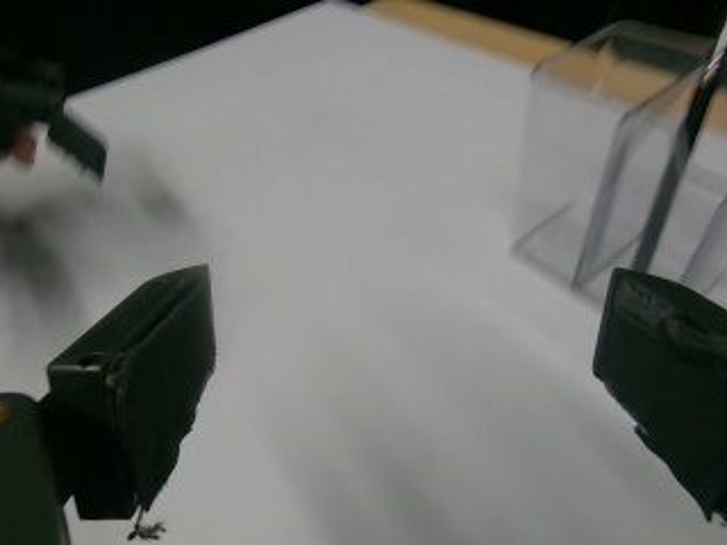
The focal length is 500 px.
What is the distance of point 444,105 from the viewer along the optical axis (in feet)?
1.29

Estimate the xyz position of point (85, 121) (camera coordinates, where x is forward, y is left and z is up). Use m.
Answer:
(0.447, 0.255, 0.139)

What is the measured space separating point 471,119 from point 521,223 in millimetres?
146

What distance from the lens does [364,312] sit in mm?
258

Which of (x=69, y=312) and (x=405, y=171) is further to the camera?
(x=405, y=171)

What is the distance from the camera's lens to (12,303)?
291mm

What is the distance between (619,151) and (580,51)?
56 mm

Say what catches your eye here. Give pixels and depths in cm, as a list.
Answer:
- stick [684,146]: 17.1 cm

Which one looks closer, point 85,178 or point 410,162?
point 410,162

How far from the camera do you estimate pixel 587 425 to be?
0.669ft

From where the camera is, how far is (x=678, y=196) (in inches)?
7.10

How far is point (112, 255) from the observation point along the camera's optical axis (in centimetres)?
31.1

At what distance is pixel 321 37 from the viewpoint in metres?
0.52

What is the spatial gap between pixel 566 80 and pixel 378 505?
19.4 cm

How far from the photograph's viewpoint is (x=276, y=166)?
0.36m

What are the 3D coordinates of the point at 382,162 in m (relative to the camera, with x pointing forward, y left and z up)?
(0.348, -0.014, 0.078)

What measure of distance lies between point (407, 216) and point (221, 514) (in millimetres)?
190

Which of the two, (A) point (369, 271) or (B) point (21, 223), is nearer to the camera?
(A) point (369, 271)
